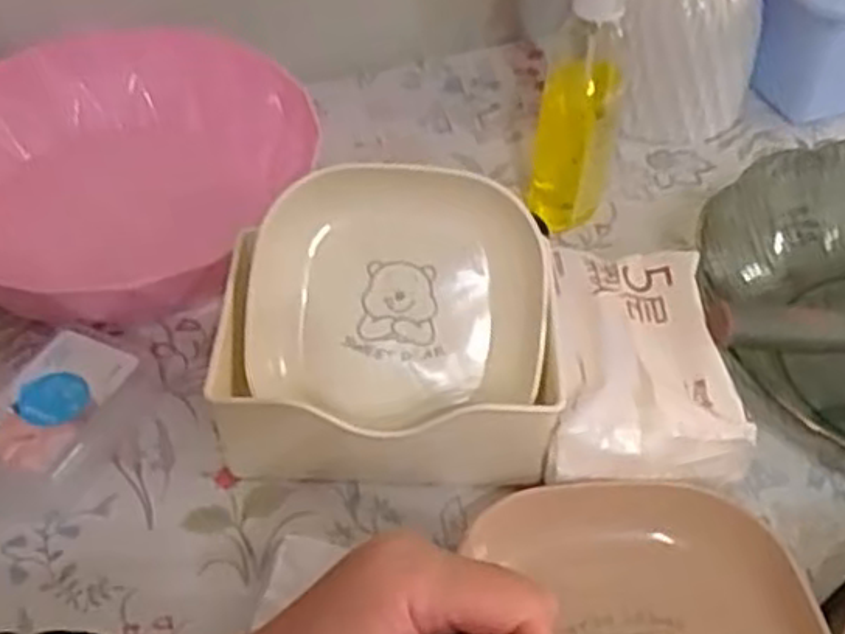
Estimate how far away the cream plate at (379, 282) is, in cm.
49.0
